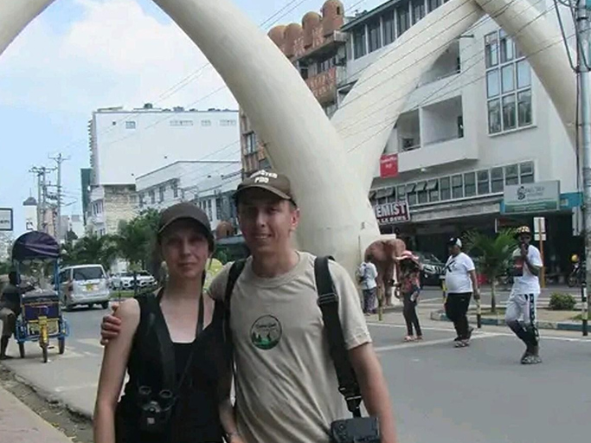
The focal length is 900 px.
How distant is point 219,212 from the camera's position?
6975 cm

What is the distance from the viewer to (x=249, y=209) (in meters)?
3.08

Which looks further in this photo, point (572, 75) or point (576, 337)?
point (572, 75)

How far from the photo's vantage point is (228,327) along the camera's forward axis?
121 inches

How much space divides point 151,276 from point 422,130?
4095 centimetres

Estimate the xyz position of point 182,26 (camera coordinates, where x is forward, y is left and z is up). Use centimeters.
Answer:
(2669, 336, 578)

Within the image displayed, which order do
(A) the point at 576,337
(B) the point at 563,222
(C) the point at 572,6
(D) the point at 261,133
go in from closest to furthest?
(A) the point at 576,337
(C) the point at 572,6
(D) the point at 261,133
(B) the point at 563,222

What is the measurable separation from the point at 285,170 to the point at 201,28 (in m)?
4.86

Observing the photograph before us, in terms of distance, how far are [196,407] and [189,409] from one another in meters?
0.03

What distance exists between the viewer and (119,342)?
3.02 m

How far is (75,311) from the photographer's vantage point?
34148mm

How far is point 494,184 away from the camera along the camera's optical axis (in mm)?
39071

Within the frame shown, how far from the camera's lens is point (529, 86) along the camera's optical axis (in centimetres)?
3703

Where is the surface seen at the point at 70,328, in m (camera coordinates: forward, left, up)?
(24.55, 6.12, -2.91)

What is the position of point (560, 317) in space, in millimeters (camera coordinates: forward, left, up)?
(18368, -5424, -1959)

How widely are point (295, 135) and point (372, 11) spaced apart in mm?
22131

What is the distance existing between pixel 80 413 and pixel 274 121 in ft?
58.5

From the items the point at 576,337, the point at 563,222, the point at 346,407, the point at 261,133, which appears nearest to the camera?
the point at 346,407

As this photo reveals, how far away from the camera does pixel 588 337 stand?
14819 mm

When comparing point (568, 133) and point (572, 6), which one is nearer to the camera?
point (572, 6)

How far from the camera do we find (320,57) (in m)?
56.1

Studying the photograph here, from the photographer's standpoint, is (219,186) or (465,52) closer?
(465,52)

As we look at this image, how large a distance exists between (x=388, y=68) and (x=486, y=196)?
11.0 meters
